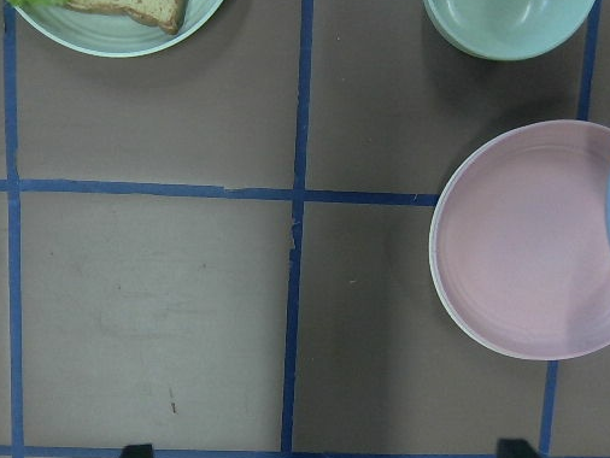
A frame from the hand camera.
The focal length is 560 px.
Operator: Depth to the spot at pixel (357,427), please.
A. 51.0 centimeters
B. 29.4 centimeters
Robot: A. 51.0 centimeters
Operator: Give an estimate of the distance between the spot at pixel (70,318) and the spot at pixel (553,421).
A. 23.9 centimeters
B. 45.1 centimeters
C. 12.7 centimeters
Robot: B. 45.1 centimeters
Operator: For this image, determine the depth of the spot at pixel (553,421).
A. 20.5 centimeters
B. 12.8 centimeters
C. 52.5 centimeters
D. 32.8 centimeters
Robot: C. 52.5 centimeters
